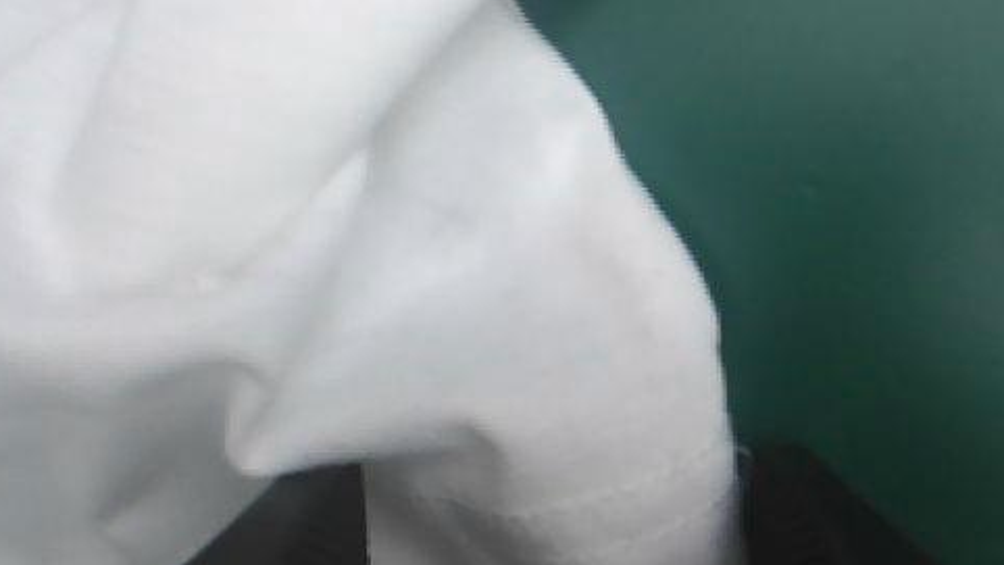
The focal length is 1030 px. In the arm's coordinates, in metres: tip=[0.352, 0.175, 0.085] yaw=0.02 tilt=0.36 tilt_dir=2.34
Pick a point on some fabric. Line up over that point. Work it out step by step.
Fabric: pixel (253, 199)
Where the gripper would land: (552, 518)
Offset right in the image ≈ -0.035 m
Offset up in the image ≈ 0.037 m
Image right, in the arm's axes = (cos(yaw), sin(yaw)) = (cos(0.02), sin(0.02)) = (1.000, 0.020)
Image up, in the arm's axes = (-sin(yaw), cos(yaw)) = (-0.020, 1.000)
Move = offset right * image right + offset up * image up = -0.035 * (1.000, 0.020) + 0.037 * (-0.020, 1.000) = (-0.036, 0.036) m
Target = tip + move = (0.352, 0.175) + (-0.036, 0.036) = (0.316, 0.211) m
Distance to move = sqrt((-0.036)^2 + 0.036^2) = 0.051 m
Lined up before moving (within 0.02 m)? 0.051 >= 0.02, so no
